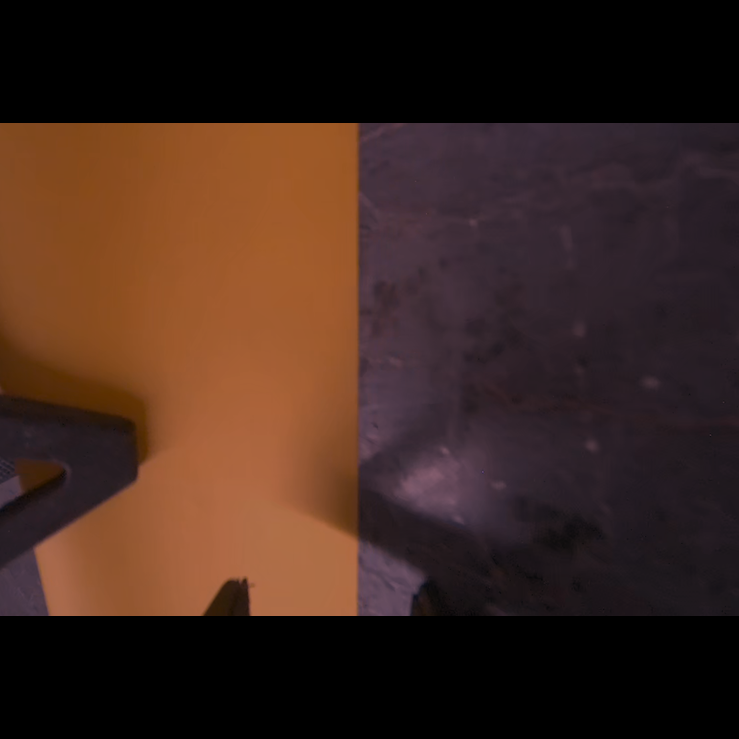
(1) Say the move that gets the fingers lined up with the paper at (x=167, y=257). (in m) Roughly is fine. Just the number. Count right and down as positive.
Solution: [-0.04, -0.06]
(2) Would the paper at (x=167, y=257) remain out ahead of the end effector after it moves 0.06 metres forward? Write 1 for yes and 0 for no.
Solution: 0
